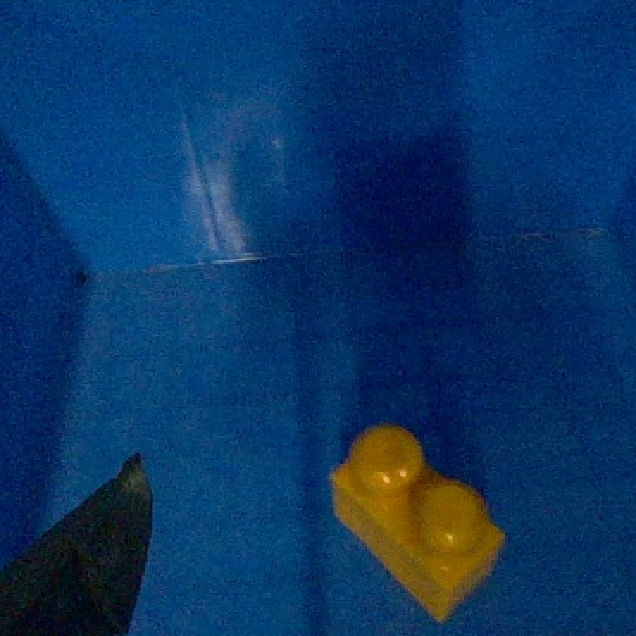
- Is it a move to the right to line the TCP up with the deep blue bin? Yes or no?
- No.
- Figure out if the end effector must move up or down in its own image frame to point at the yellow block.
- Down.
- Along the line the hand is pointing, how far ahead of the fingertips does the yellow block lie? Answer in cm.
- 10.2 cm.
